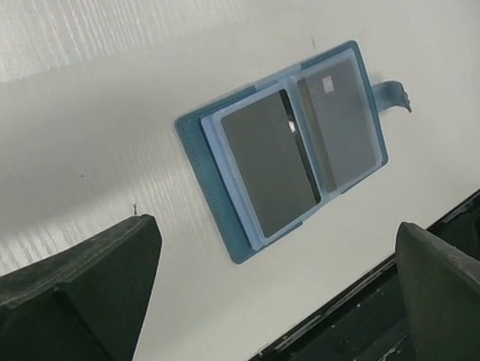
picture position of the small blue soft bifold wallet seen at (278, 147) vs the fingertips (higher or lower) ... higher
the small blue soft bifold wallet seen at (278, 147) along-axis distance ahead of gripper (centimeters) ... 12.1
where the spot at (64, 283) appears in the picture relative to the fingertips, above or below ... below
